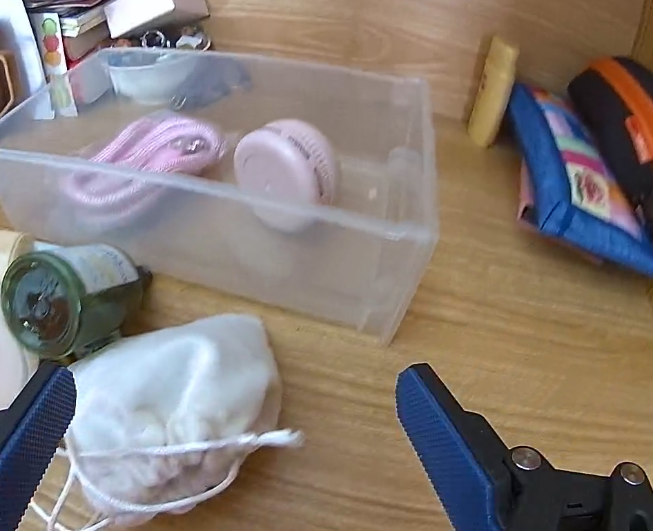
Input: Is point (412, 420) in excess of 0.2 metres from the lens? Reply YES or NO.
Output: NO
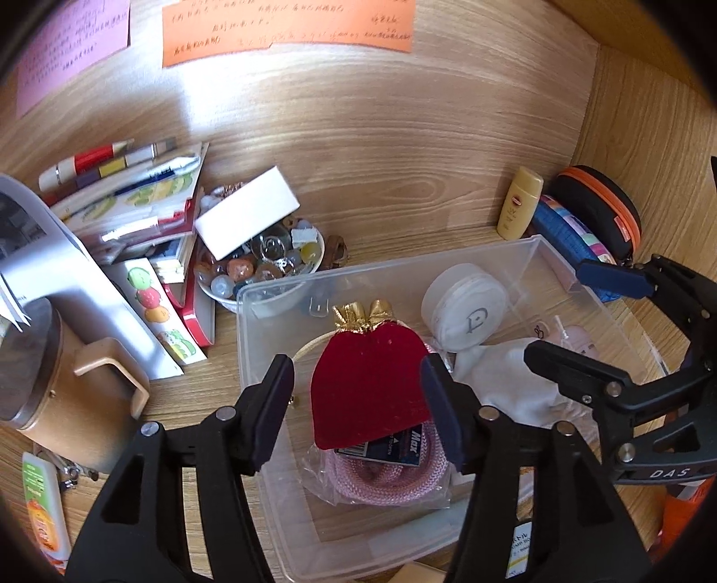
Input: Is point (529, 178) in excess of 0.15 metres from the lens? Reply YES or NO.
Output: YES
